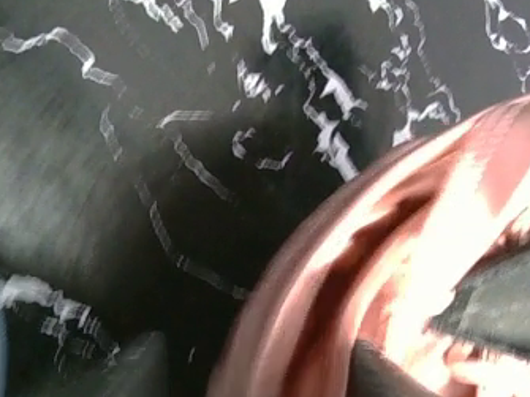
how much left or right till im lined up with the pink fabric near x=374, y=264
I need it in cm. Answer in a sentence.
Relative to the jaws, the side-to-side position of the pink fabric near x=374, y=264 is 2.7 centimeters to the right.
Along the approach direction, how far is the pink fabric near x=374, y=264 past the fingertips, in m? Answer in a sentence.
The approach-axis offset between the TCP and the pink fabric near x=374, y=264 is 0.007 meters.
